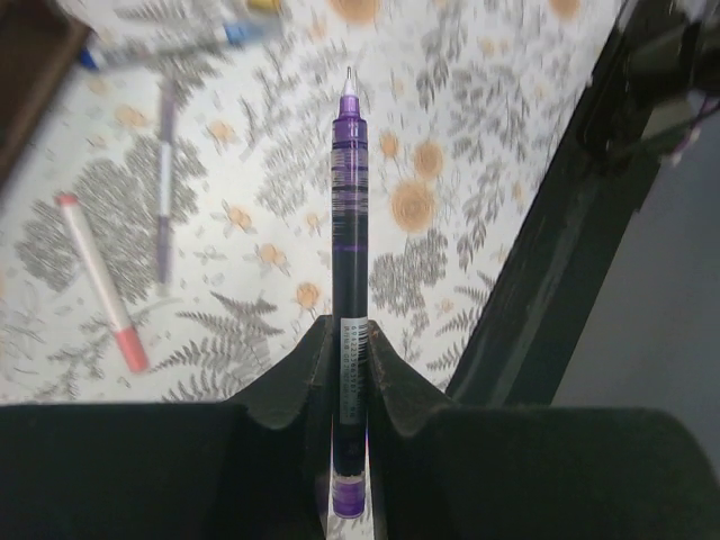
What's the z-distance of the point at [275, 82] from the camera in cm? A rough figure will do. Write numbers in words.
Thirty-two centimetres.

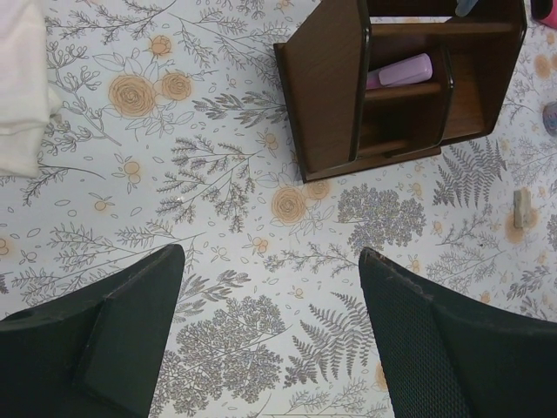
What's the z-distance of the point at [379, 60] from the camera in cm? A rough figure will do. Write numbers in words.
Thirty centimetres.

